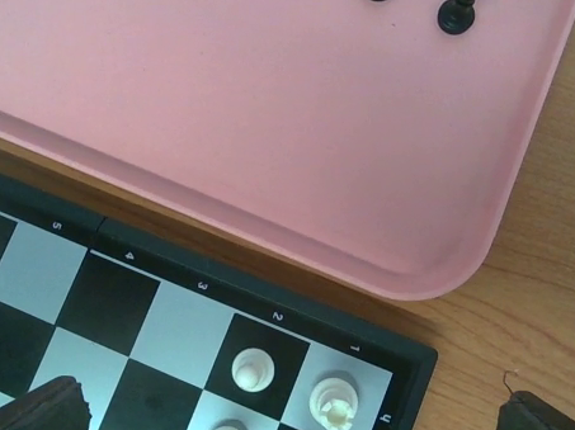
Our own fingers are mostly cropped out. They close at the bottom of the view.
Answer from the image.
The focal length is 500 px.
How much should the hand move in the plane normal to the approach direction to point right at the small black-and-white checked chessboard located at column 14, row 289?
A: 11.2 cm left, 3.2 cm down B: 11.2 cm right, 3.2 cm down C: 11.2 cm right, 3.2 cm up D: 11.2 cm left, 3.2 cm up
A
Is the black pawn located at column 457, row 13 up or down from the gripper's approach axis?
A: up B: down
A
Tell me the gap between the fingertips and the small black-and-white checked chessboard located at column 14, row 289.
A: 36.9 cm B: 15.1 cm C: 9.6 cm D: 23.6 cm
B
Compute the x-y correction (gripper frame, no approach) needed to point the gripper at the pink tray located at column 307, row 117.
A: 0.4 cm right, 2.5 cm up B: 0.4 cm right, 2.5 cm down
A
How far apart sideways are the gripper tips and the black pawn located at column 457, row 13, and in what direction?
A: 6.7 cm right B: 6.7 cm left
A
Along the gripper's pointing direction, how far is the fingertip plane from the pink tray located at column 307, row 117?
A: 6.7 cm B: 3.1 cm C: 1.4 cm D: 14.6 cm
D
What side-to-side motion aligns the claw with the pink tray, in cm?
0.4 cm right
